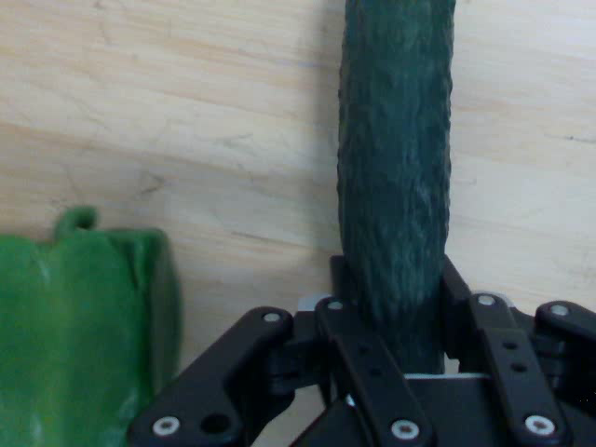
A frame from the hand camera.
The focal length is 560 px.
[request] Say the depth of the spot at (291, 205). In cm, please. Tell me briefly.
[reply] I'd estimate 20.4 centimeters.
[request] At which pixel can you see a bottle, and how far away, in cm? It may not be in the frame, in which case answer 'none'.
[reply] none
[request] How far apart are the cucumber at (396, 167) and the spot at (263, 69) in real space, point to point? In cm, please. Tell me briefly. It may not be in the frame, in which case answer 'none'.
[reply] ~7.9 centimeters
